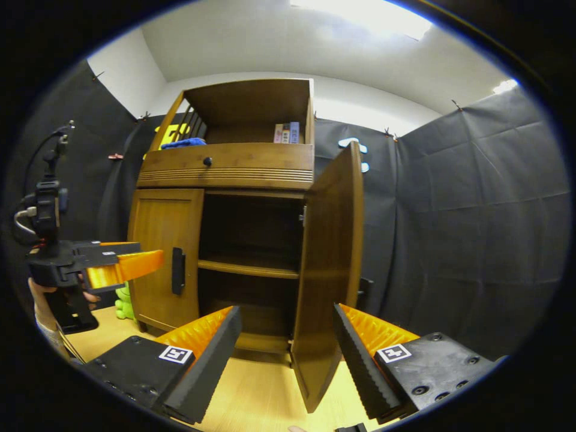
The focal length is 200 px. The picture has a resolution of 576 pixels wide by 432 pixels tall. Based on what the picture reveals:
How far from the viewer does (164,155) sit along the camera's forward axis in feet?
1.654

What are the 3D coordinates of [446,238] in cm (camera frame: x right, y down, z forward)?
(74.3, 11.4, 67.2)

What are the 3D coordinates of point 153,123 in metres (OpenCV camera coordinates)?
(-0.950, -0.755, 0.961)

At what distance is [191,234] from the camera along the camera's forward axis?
46.3 cm

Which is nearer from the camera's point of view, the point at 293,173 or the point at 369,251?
the point at 293,173

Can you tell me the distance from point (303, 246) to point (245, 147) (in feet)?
1.125

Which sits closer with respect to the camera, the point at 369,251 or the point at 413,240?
the point at 413,240

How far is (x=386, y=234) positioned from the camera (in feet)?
3.377

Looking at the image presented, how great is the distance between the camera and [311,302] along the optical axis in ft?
1.010

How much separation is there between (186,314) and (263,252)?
424 millimetres

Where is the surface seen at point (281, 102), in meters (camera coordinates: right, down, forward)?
(-0.031, -0.598, 0.752)

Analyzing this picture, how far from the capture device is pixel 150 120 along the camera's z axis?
3.175 ft

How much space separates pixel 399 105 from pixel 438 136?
4.115 ft

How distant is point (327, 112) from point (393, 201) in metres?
0.876

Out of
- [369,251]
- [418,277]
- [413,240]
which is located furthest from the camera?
[369,251]

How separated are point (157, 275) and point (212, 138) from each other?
2.774ft

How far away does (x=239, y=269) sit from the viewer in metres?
0.447

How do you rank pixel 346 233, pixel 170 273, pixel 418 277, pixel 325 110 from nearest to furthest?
pixel 346 233
pixel 170 273
pixel 418 277
pixel 325 110

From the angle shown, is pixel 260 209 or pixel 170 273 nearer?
pixel 170 273

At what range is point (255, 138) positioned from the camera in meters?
0.920

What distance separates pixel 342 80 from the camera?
5.162ft

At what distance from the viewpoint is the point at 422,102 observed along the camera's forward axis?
156.0 centimetres

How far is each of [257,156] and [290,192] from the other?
146mm
